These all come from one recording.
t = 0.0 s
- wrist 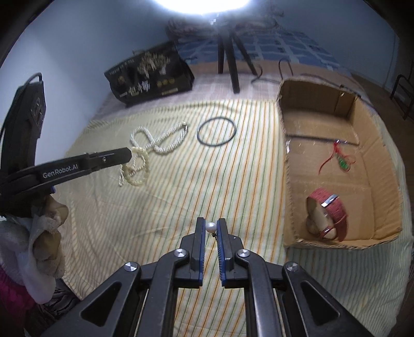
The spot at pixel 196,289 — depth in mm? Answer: 164 mm.
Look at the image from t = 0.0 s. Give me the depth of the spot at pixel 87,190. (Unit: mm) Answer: 294 mm.
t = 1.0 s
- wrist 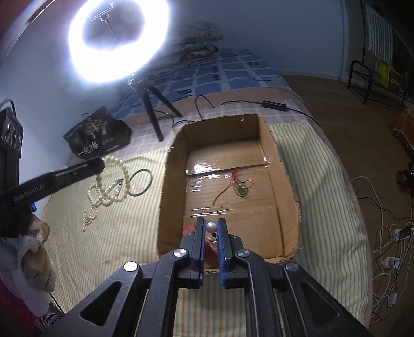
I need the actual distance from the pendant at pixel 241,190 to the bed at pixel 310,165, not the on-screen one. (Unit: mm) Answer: 147 mm.
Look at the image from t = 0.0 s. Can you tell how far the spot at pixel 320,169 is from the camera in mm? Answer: 189 mm.
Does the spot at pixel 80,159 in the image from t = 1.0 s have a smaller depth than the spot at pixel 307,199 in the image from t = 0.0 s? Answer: No.
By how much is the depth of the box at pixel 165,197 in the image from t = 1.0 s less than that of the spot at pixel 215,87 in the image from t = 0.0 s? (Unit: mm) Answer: 122 mm.
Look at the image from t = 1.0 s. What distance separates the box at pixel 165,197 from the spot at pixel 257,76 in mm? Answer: 689 mm.
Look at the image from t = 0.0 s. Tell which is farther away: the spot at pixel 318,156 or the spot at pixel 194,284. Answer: The spot at pixel 318,156.
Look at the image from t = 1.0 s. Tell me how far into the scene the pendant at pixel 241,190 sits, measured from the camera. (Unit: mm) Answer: 264 mm.
